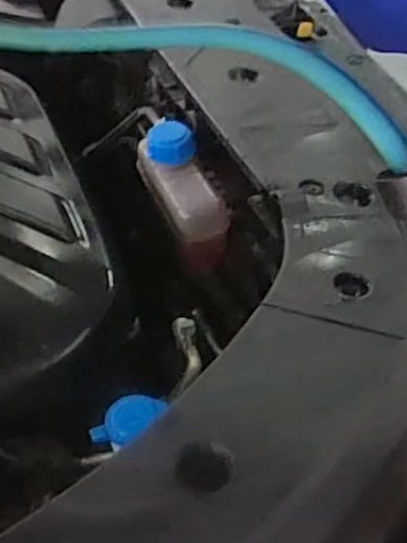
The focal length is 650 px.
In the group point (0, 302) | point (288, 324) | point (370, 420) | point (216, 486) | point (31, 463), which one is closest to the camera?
point (216, 486)

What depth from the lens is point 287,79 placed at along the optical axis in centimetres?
90.0

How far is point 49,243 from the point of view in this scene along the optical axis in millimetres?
813

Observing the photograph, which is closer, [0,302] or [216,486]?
[216,486]

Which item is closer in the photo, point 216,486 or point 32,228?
point 216,486

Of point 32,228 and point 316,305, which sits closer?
point 316,305

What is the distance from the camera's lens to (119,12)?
1076mm

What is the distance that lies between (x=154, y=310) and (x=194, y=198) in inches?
6.03

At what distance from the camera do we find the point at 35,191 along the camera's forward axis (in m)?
0.832

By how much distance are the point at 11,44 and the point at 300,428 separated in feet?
1.082

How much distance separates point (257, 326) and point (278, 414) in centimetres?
9.4

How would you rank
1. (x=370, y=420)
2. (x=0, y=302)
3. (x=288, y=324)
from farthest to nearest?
(x=0, y=302) > (x=288, y=324) > (x=370, y=420)

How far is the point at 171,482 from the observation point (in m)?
0.422

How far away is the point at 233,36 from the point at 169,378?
0.494 metres

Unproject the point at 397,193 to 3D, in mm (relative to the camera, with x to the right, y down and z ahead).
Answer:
(81, -32, 275)

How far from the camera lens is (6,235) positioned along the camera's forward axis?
0.803 meters

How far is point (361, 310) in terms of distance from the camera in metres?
0.565

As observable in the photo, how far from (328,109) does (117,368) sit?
428 mm

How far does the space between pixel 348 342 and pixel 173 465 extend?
18.8cm

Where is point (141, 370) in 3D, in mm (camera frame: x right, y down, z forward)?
(-74, 119, 776)

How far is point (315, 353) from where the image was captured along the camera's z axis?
519mm

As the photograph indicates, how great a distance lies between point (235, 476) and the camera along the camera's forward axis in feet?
1.396

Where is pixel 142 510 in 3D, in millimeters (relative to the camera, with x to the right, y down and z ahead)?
(-39, 152, 403)
